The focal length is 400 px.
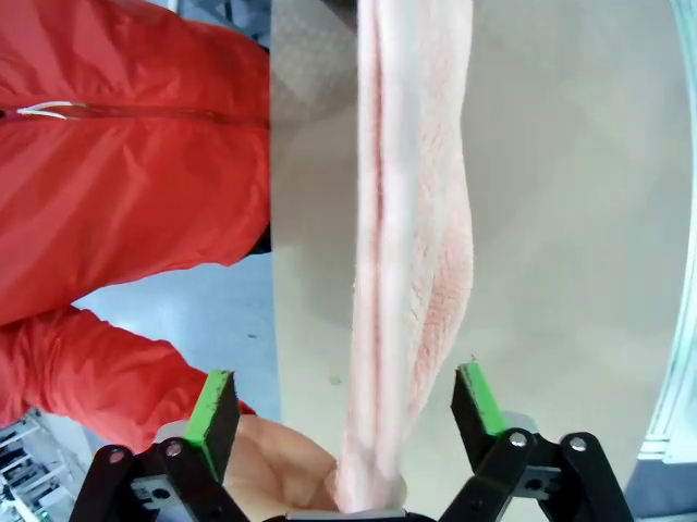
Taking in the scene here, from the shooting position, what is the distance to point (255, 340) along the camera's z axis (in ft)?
5.784

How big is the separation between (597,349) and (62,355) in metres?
0.644

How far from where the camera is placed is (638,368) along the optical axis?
42.5cm

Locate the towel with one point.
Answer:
[408,216]

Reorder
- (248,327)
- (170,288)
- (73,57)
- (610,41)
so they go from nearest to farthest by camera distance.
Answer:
(73,57)
(610,41)
(248,327)
(170,288)

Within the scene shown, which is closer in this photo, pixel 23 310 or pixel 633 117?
pixel 23 310

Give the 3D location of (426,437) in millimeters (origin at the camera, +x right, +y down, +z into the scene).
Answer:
(121, 262, 561)

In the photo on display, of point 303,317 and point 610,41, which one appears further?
point 303,317

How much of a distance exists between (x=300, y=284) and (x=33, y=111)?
0.433 m

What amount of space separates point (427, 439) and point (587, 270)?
342mm

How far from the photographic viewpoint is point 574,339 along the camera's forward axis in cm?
45.7

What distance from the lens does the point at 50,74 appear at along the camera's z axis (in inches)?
10.47

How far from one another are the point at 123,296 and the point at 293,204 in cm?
199.7

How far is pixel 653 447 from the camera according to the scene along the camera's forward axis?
545 mm

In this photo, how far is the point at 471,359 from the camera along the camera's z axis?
20.27 inches

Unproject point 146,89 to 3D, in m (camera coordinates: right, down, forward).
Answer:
(-0.219, -0.193, 0.362)

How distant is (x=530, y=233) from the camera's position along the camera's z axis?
45.8cm

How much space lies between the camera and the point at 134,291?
2.050 m
